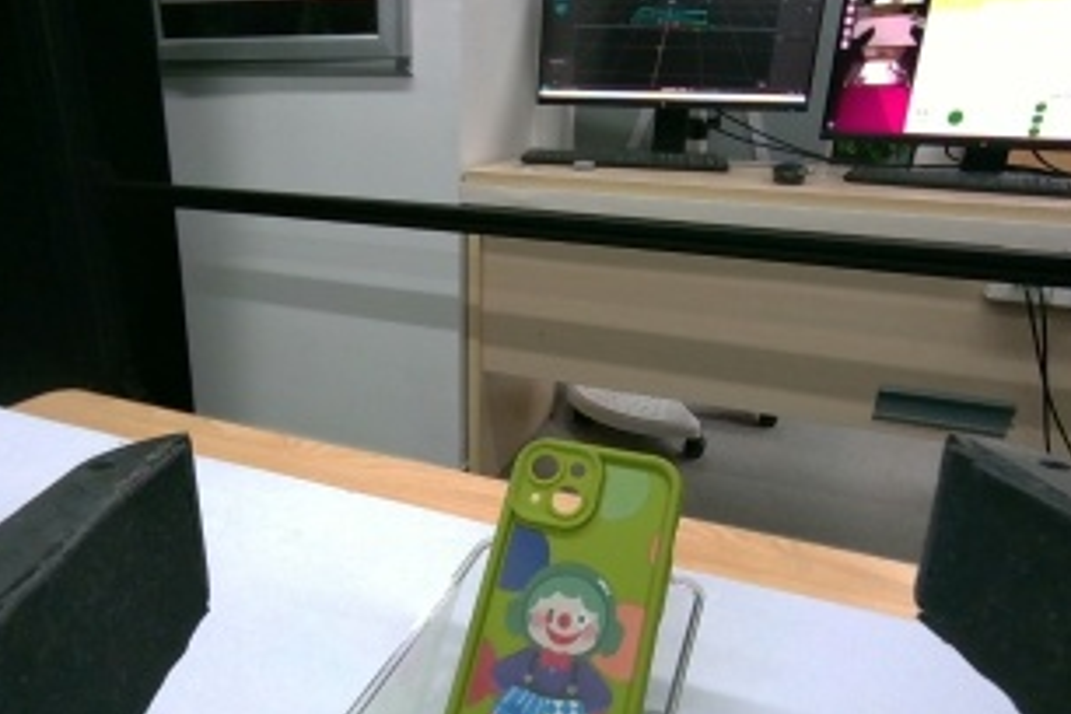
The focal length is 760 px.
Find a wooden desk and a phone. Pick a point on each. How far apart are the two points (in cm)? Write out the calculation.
Wooden desk: at (806, 327), depth ≈ 137.3 cm
Phone: at (558, 670), depth ≈ 30.9 cm
Gap in the image plane ≈ 60.6 cm
Depth gap = 137.3 − 30.9 = 106.4 cm
Straight-line distance = √(gap in the image plane² + depth gap²) = √(60.6² + 106.4²) = 122.4 cm
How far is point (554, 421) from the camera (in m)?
2.194
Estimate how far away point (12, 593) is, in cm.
6.1
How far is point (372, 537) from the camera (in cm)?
48.6
